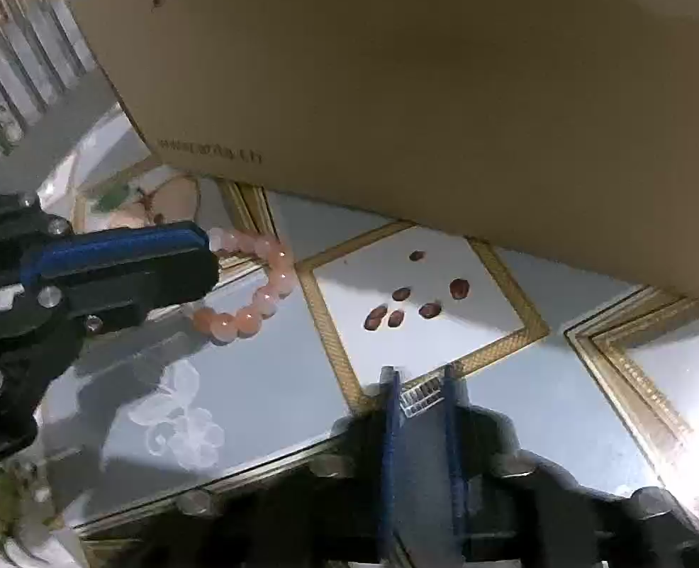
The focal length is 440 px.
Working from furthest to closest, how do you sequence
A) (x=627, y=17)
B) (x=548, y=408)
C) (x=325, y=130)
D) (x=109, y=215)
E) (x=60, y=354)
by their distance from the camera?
(x=109, y=215), (x=325, y=130), (x=548, y=408), (x=60, y=354), (x=627, y=17)

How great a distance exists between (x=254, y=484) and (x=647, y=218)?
0.458ft

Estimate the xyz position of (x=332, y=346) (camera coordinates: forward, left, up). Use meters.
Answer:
(0.143, 0.006, -0.020)

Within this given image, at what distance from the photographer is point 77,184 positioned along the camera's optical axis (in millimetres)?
257

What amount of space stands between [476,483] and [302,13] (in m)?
0.117

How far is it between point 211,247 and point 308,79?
87mm

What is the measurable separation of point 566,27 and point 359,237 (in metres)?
0.109

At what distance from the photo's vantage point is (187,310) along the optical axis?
0.167m

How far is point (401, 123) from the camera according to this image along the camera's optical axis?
0.386ft

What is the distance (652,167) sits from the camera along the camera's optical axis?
0.084m

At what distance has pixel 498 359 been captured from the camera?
125 millimetres

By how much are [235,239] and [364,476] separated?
4.77 inches

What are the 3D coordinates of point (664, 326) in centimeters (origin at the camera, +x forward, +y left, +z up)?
(11.3, -10.0, -1.5)

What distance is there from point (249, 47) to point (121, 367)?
0.427ft

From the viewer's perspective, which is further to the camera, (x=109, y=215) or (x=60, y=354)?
(x=109, y=215)

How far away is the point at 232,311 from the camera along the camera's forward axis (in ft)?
0.530

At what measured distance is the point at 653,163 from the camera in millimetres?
83

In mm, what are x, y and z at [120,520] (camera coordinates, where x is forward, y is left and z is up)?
(127, 88, -84)

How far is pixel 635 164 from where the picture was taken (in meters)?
0.087

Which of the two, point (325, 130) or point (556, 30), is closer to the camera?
point (556, 30)

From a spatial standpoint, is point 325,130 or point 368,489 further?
point 325,130

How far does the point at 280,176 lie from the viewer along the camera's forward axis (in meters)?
0.175

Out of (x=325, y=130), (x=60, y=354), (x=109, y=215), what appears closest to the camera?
(x=60, y=354)
